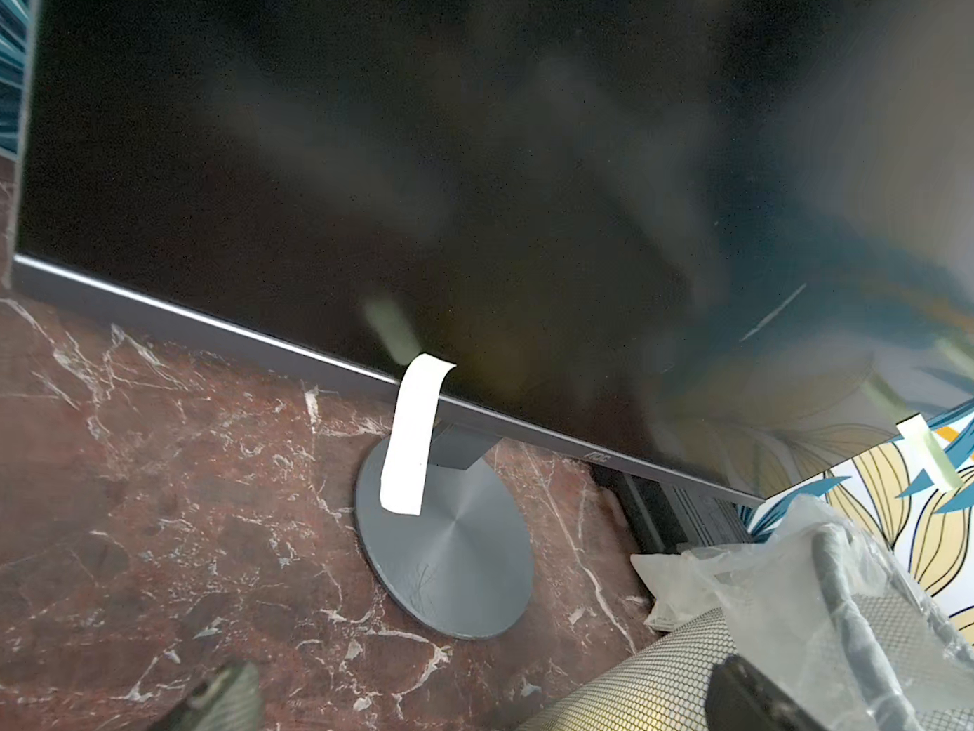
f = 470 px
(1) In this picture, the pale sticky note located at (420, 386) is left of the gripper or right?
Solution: Looks like left.
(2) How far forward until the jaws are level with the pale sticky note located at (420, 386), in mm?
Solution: That'd be 138 millimetres.
